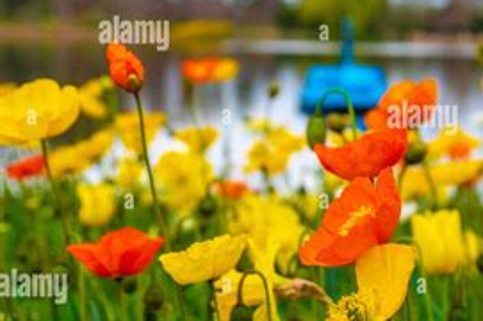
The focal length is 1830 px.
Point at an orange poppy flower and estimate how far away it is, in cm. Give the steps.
Position in the image: (355, 222)
Edges: (305, 264), (394, 184)
Apparent size = √((394 - 305)² + (264 - 184)²) = 120 px
Actual size ≈ 6.9 cm
Depth = focal length · actual size / apparent size = 1830 · 6.9 / 120 = 105.2 cm
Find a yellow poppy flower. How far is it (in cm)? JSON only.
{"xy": [373, 289], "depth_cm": 105.8}
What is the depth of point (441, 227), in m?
1.439
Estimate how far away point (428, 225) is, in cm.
142.5
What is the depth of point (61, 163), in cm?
178.1
